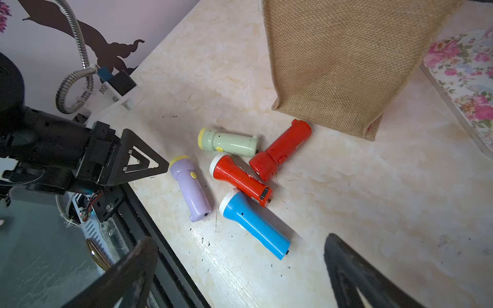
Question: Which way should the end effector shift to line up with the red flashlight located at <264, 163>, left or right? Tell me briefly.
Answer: My answer: right.

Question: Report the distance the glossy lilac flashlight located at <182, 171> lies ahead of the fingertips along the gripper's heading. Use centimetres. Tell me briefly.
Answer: Around 21.7 cm to go.

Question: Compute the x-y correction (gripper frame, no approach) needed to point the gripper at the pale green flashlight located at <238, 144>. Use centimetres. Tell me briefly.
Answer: You'd move 0.5 cm left and 5.2 cm down.

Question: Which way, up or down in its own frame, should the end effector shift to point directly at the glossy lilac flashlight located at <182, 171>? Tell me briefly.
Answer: Move the gripper down.

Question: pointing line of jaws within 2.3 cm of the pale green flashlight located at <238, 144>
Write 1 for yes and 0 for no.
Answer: 0

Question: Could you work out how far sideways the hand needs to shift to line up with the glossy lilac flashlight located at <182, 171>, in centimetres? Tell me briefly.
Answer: Best guess: 11.3 cm left.

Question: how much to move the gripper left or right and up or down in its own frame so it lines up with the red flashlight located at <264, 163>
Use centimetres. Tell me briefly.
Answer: Move the gripper 4.0 cm right and 6.4 cm down.

